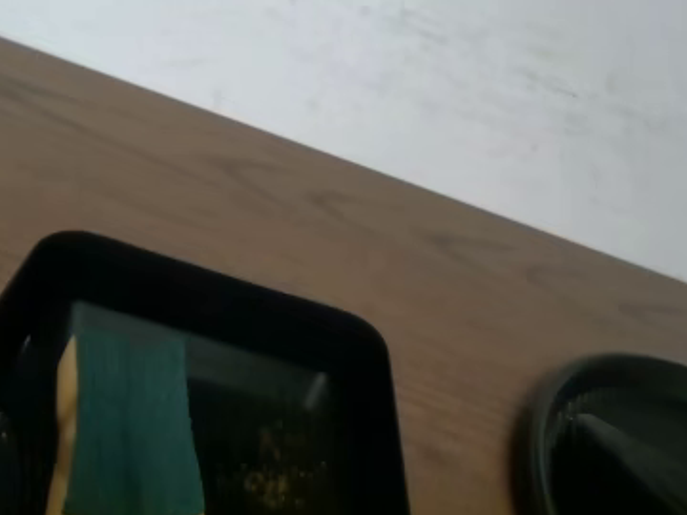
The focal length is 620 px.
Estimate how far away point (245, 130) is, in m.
0.598
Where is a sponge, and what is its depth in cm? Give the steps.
Location: (126, 504)
Edge pixels: (59, 428), (190, 441)
Span in the image = √((190 − 59)² + (441 − 428)²) = 132 px
True span ≈ 5.1 cm
Distance from the camera = focal length × true span / span in the image = 620 × 5.1 / 132 = 24.0 cm
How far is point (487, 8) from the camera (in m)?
0.540
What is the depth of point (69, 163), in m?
0.446
